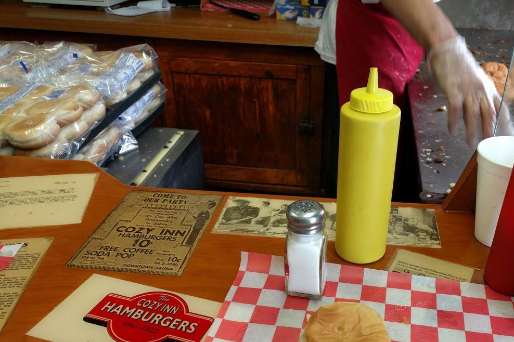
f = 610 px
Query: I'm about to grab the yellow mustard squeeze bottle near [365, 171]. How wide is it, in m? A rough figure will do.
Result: about 0.06 m
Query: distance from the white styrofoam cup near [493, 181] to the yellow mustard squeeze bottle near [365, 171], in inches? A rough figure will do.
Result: about 6 in
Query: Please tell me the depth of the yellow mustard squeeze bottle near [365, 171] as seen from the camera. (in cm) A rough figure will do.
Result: about 63 cm
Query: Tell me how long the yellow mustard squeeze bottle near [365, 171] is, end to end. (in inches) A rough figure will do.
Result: about 8 in
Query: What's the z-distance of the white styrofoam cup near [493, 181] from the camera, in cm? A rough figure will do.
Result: about 67 cm
